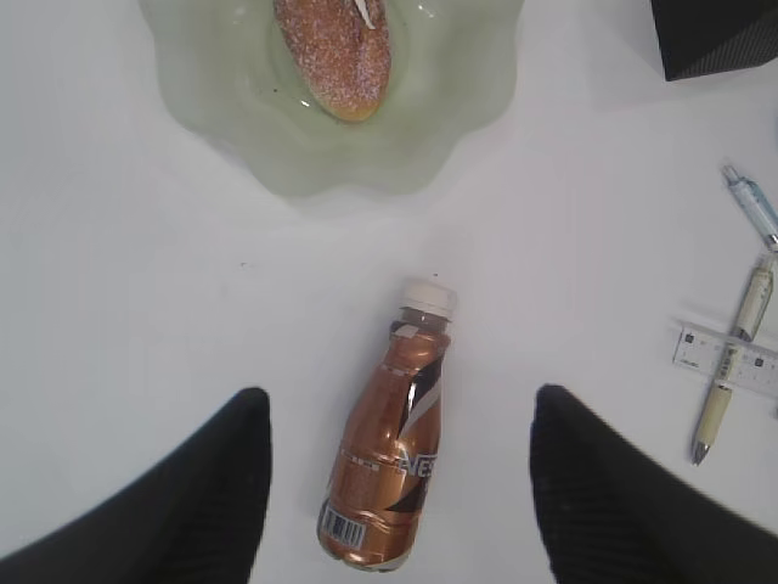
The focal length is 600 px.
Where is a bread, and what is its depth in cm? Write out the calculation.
Pixel: (334, 50)
Opposite edges: (294, 61), (390, 61)
Span in the image = 390 − 294 = 96 px
Actual span ≈ 5.6 cm
Depth = focal length × actual span / span in the image = 600 × 5.6 / 96 = 35.0 cm
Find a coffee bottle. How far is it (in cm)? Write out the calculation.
Pixel: (392, 456)
Opposite edges: (350, 412), (439, 438)
Span in the image = √((439 − 350)² + (438 − 412)²) = 93 px
Actual span ≈ 5.4 cm
Depth = focal length × actual span / span in the image = 600 × 5.4 / 93 = 34.8 cm
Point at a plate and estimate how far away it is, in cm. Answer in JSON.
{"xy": [232, 110], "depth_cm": 36.5}
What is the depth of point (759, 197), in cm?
40.2
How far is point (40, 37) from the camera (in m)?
0.38
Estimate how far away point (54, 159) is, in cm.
38.1
